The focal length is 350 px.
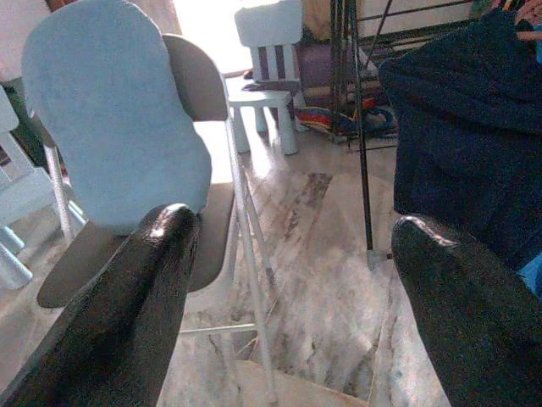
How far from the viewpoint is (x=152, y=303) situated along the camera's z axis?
0.222 feet

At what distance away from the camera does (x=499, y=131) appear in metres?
0.431

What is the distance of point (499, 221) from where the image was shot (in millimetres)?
502

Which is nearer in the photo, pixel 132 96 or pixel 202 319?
pixel 132 96

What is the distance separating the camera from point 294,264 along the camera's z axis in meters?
1.135

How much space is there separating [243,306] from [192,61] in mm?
681

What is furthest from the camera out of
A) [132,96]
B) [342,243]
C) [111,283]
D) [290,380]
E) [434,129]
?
[342,243]

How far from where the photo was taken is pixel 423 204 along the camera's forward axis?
0.592 metres

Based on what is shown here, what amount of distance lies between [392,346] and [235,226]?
50.7 centimetres

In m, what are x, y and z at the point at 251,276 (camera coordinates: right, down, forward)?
(-0.051, 0.159, 0.775)

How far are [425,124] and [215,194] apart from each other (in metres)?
0.475

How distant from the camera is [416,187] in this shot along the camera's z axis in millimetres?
590

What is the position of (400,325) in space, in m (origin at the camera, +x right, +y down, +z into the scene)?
(0.333, 0.318, 0.923)

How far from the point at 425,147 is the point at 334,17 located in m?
0.785

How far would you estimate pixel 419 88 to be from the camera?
19.16 inches

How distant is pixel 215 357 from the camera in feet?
3.015

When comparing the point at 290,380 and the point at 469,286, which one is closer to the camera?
the point at 469,286

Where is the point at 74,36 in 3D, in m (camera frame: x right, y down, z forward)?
(-0.377, -0.316, 0.650)

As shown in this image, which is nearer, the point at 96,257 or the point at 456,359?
the point at 456,359

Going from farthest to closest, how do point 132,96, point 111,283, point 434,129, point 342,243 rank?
point 342,243 > point 132,96 > point 434,129 > point 111,283

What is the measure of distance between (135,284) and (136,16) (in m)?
0.721

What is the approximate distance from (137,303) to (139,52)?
2.274 ft

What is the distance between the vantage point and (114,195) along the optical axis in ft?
2.293
